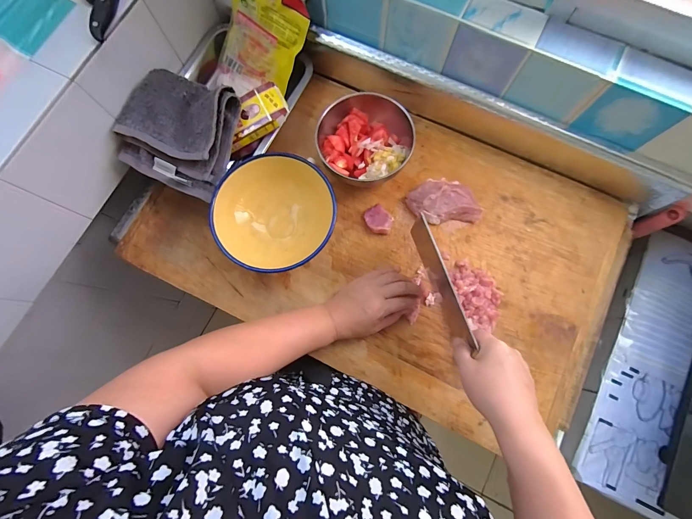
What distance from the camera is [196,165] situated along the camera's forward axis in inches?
19.08

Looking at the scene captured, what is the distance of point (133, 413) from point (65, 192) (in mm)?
387

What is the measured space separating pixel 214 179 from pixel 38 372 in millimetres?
595

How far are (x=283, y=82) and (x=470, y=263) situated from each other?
16.52 inches

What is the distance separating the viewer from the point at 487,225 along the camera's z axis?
0.529 meters

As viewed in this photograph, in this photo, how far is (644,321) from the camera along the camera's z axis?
24.57 inches

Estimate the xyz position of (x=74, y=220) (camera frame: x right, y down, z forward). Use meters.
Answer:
(-0.411, -0.059, 0.495)

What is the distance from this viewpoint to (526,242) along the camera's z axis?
0.525m

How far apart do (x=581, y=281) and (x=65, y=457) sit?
628 mm

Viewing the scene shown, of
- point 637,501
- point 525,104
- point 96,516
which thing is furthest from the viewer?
point 637,501

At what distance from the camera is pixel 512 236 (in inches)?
20.74

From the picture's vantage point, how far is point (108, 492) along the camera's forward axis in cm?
17.8

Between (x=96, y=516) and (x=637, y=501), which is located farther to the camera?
(x=637, y=501)

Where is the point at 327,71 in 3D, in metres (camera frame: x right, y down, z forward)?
(-0.033, -0.325, 0.564)

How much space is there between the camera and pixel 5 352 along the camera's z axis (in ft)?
1.910

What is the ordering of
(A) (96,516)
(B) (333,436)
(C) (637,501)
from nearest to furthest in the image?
(A) (96,516) < (B) (333,436) < (C) (637,501)

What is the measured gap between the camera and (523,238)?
527 millimetres

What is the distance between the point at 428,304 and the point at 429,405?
0.481 ft

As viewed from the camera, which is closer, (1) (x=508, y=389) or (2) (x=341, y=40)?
(1) (x=508, y=389)

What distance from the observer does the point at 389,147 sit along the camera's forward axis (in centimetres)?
51.3

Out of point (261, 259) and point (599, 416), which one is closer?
point (261, 259)

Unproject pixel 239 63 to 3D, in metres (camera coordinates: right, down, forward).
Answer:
(-0.174, -0.318, 0.531)

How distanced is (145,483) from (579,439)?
0.683 metres
